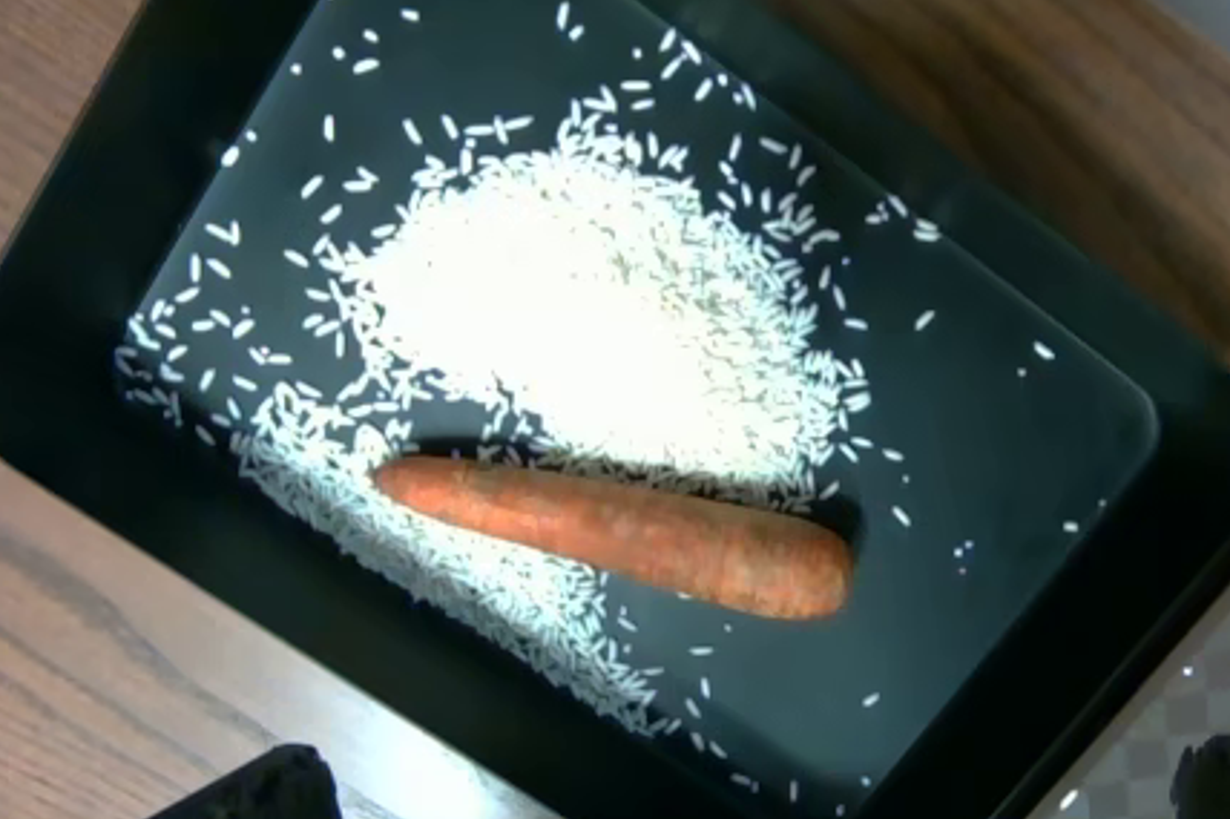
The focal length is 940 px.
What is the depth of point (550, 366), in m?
0.252
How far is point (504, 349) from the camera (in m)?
0.251
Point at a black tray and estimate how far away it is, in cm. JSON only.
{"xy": [1130, 429], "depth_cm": 25.8}
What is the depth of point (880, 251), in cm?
24.7
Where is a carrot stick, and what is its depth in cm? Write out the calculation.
Location: (754, 561)
Opposite edges: (381, 487), (846, 580)
Apparent size = √((846 - 381)² + (580 - 487)²) = 474 px
Real size ≈ 12.6 cm
Depth = focal length × real size / apparent size = 940 × 12.6 / 474 = 25.0 cm
